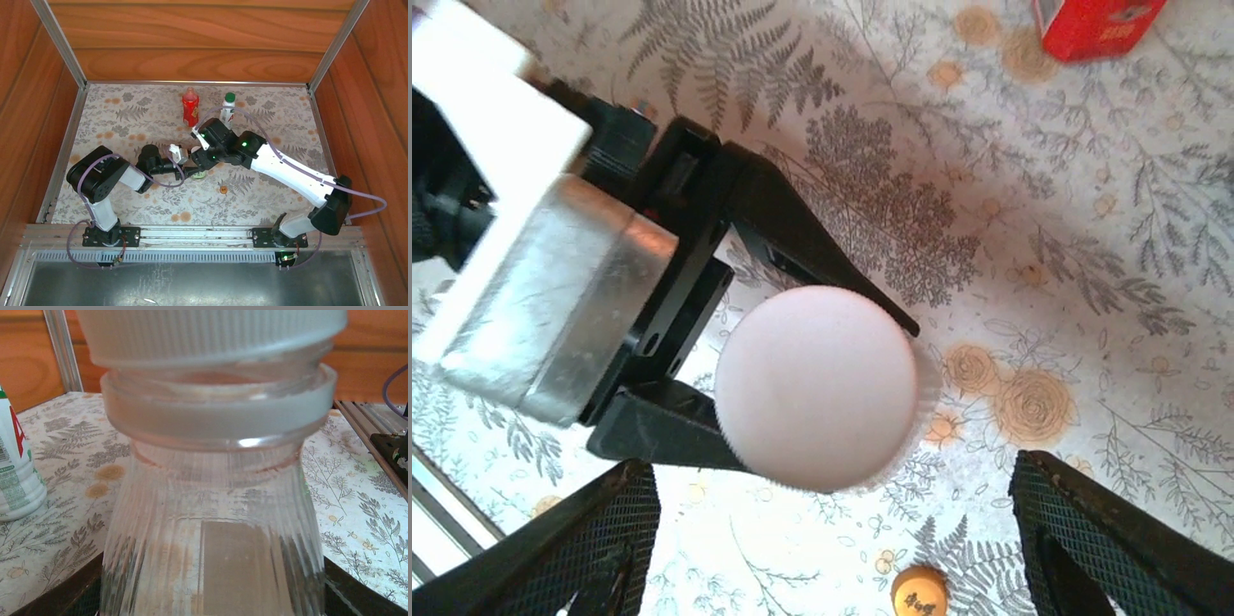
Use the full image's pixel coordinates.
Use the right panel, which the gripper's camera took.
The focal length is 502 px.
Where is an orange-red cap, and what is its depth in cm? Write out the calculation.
Pixel: (922, 592)
Edge pixels: (892, 589), (948, 589)
Span in the image = 948 − 892 = 56 px
Physical span ≈ 3.1 cm
Depth = focal length × physical span / span in the image = 502 × 3.1 / 56 = 27.8 cm
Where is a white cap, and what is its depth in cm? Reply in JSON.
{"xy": [817, 385], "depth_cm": 9.2}
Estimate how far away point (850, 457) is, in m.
0.089
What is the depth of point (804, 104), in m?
0.321
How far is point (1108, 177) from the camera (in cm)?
30.2
